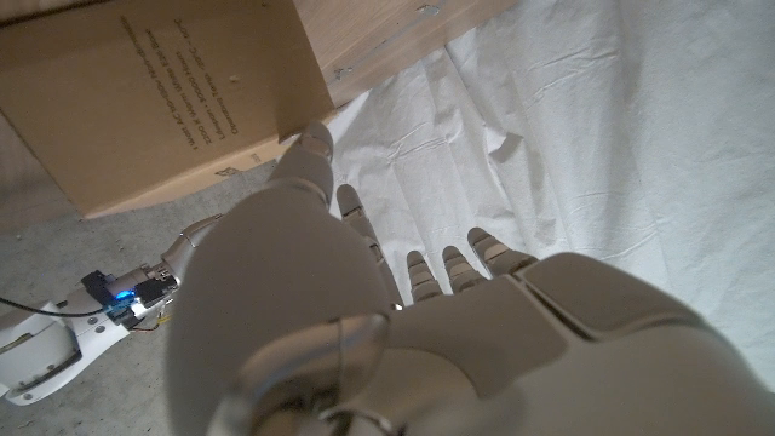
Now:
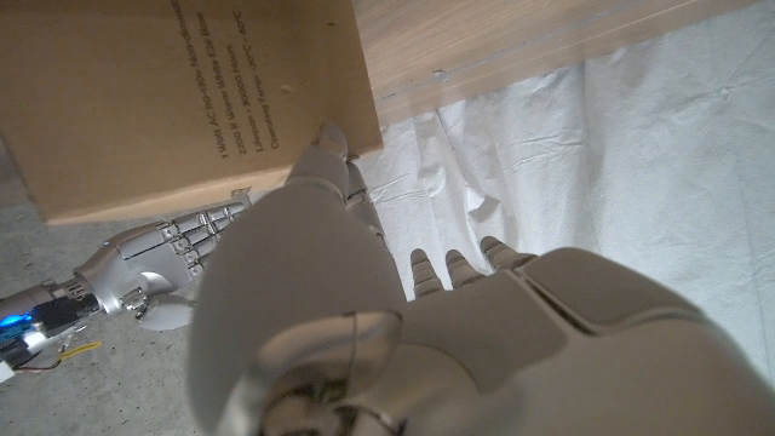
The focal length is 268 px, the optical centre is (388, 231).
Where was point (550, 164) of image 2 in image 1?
[578, 84]
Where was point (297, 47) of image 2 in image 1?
[237, 37]
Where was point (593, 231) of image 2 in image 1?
[631, 155]
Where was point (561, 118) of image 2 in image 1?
[590, 25]
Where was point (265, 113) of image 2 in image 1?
[221, 104]
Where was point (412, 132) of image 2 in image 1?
[423, 76]
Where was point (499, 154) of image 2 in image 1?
[519, 83]
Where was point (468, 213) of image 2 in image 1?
[488, 155]
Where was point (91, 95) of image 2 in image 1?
[86, 119]
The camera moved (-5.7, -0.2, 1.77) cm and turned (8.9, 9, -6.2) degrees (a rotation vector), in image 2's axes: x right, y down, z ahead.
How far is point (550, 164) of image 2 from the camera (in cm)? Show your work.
Same point in image 1: (578, 84)
Lens distortion: small, but non-square pixels can throw off triangulation
Estimated depth ~ 63.4 cm
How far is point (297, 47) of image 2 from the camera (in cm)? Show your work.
Same point in image 1: (237, 37)
Lens distortion: small, but non-square pixels can throw off triangulation
Estimated depth ~ 14.5 cm
